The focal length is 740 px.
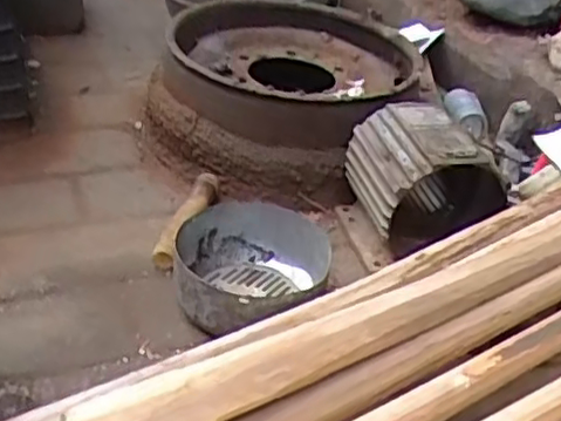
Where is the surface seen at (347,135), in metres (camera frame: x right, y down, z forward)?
(0.093, -0.104, 1.027)

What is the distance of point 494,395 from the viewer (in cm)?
69.8

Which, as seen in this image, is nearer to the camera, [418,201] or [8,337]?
[8,337]

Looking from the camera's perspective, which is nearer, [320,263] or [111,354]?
[111,354]

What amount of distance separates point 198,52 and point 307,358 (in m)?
0.782

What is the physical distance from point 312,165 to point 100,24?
2.844 ft

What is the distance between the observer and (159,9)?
1.756 m

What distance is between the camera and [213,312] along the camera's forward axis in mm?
784

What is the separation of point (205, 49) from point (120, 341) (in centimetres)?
63.9

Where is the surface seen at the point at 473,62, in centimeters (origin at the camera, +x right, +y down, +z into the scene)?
(35.5, -27.1, 135.0)

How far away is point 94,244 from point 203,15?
0.491 meters

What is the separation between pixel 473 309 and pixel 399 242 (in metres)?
0.296

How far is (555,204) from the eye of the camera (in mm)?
870

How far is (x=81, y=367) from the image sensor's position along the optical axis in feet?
2.495

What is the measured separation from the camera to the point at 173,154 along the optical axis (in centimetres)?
111.6

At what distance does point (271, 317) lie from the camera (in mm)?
753

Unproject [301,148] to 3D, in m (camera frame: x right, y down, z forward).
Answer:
(0.030, -0.087, 1.040)

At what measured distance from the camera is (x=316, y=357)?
641 millimetres

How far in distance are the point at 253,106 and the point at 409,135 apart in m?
0.228

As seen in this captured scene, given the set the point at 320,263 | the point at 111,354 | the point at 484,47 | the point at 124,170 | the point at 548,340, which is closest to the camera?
the point at 548,340

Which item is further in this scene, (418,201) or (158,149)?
(158,149)

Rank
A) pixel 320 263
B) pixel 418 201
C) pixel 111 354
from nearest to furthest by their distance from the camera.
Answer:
1. pixel 111 354
2. pixel 320 263
3. pixel 418 201

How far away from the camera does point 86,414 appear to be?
56.7cm
